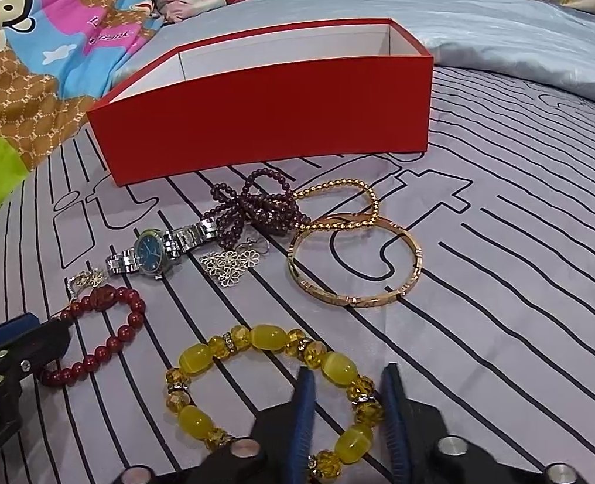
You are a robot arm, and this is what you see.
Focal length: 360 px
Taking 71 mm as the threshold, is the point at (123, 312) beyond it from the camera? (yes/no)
yes
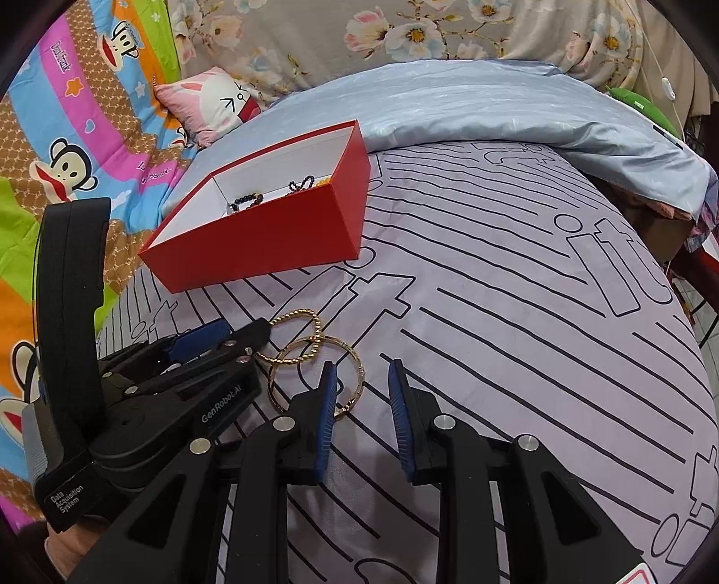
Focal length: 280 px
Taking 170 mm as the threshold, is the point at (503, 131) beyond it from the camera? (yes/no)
yes
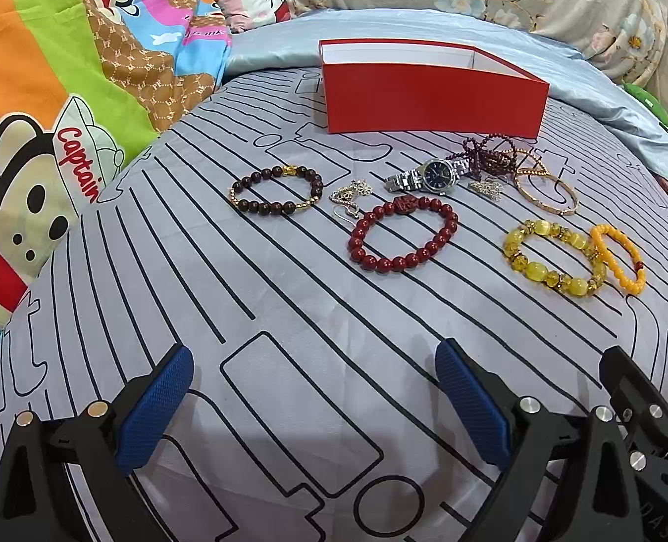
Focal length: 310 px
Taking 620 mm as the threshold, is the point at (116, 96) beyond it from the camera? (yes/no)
no
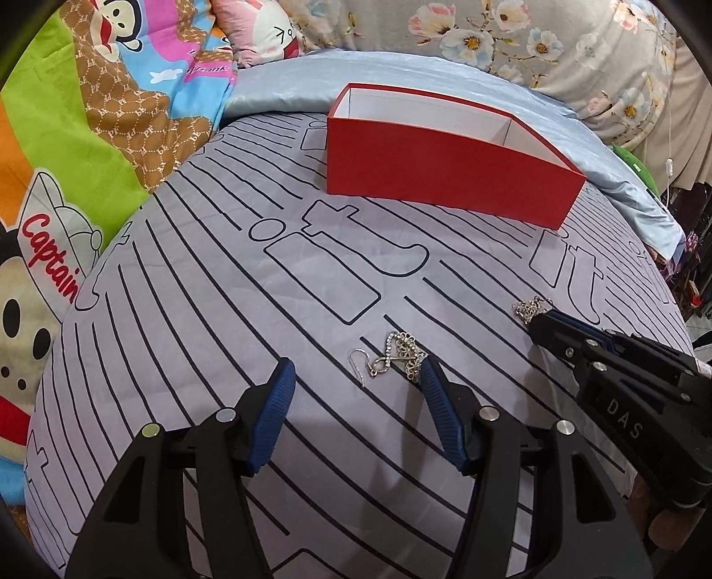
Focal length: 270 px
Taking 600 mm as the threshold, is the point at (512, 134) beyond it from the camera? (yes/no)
no
